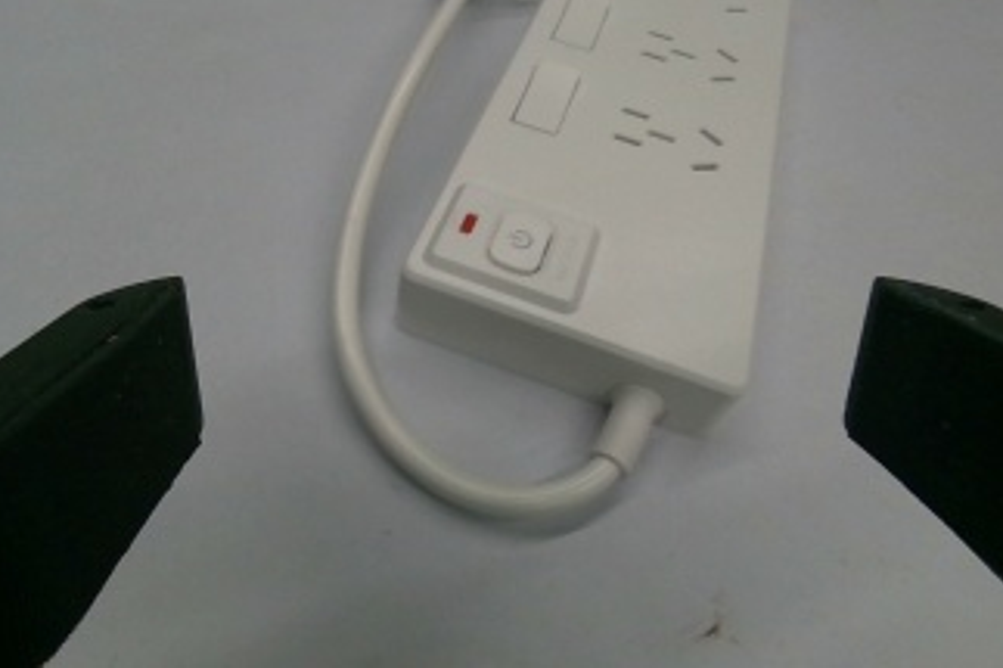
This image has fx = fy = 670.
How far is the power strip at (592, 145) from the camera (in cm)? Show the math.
Actual size ≈ 8.4 cm
Edges: (484, 110), (765, 201)
Apparent size = sqrt((765 - 484)^2 + (201 - 110)^2) = 295 px
Distance from the camera = focal length * actual size / apparent size = 670 * 8.4 / 295 = 19.1 cm
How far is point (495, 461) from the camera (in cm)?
16.2
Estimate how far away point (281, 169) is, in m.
0.21
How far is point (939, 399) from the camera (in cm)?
7.8
